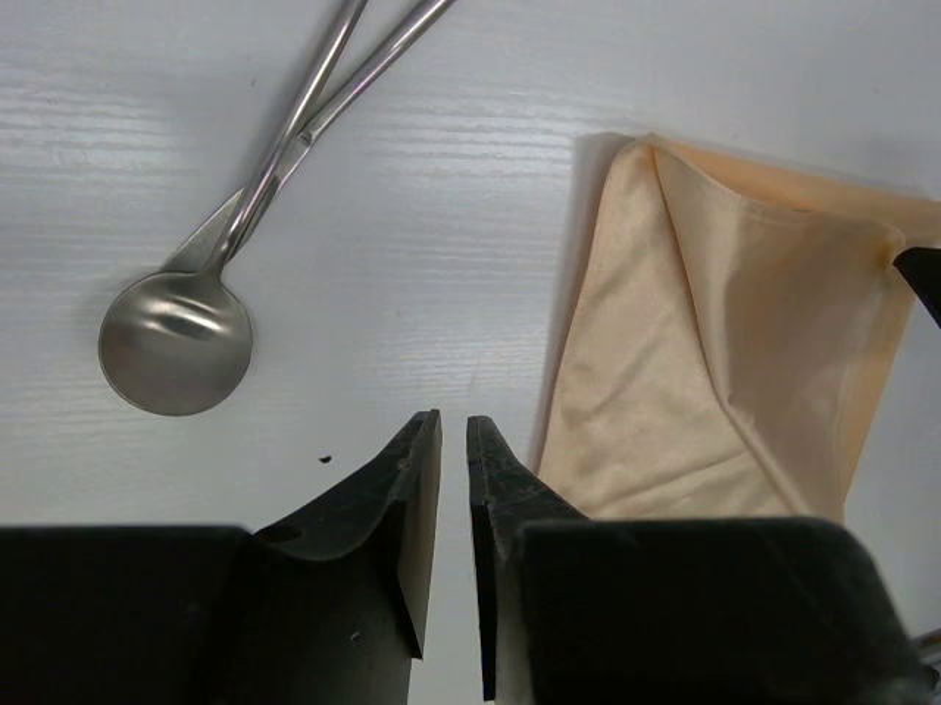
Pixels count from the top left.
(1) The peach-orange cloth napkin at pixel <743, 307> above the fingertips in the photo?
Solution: yes
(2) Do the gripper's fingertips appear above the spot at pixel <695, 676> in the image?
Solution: yes
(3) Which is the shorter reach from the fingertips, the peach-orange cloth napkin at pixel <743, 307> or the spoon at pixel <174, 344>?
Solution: spoon
